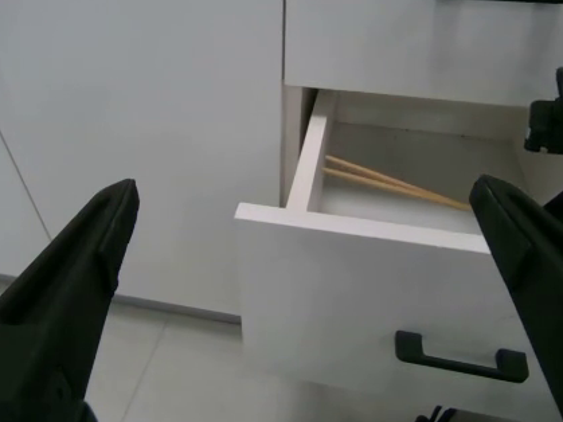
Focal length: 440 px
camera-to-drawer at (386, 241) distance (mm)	301
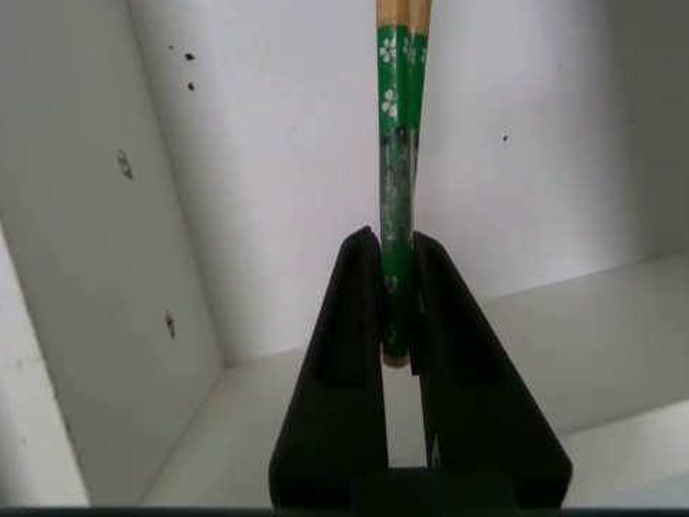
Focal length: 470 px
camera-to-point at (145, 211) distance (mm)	186
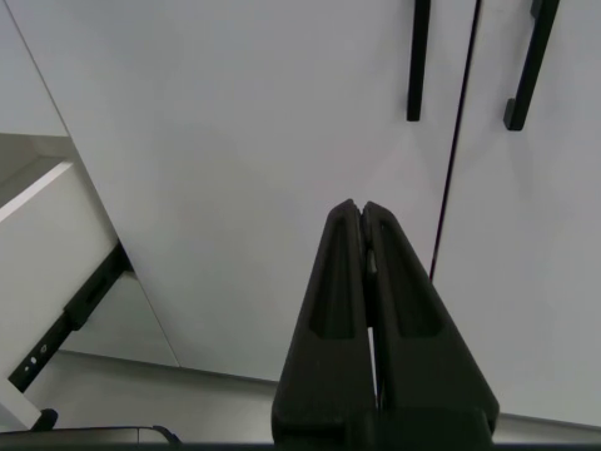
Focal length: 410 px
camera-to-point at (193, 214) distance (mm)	474
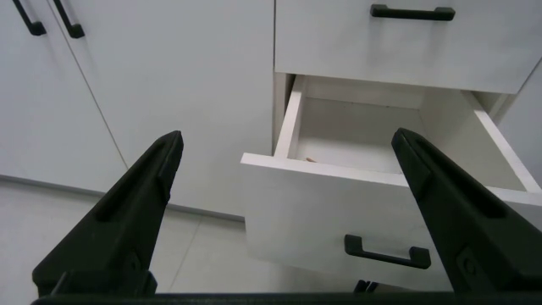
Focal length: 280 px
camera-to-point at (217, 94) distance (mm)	509
